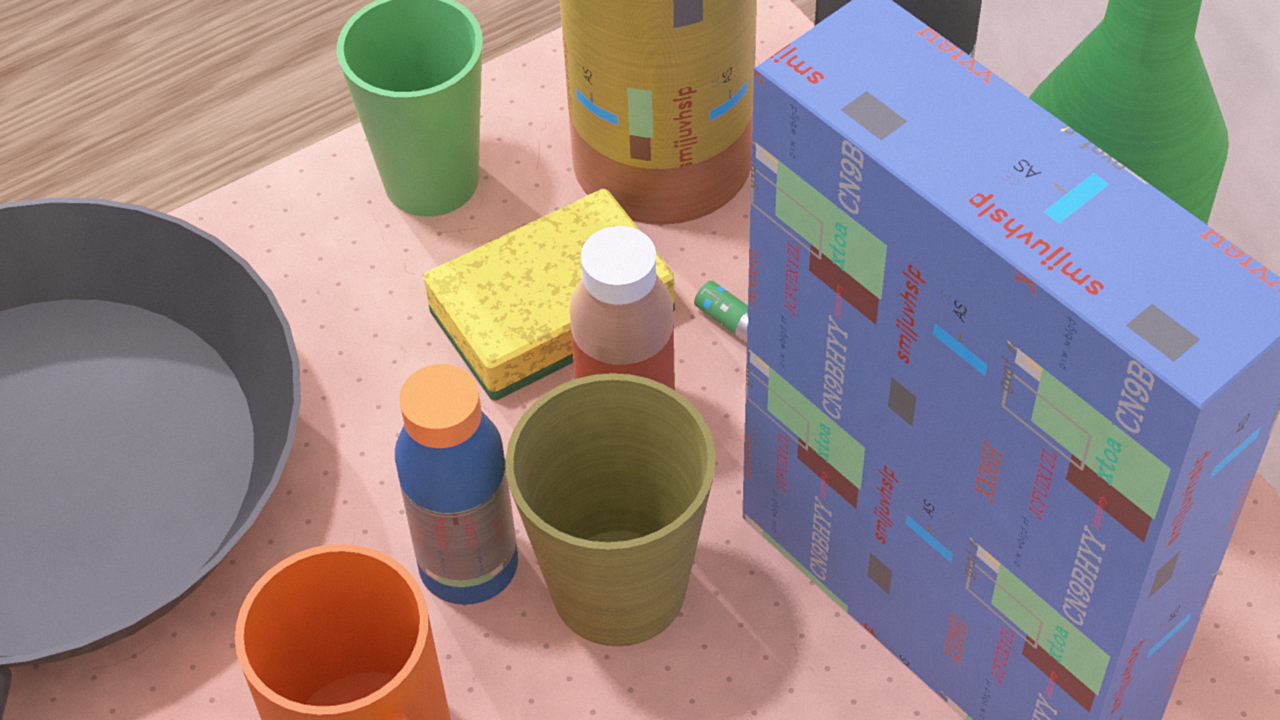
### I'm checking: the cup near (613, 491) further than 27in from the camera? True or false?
true

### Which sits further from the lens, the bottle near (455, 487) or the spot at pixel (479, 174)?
the spot at pixel (479, 174)

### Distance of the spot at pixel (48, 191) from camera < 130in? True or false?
true

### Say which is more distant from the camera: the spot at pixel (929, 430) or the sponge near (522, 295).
the sponge near (522, 295)

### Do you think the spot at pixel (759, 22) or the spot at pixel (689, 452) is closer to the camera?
the spot at pixel (689, 452)

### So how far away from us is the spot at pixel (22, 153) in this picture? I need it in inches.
89in

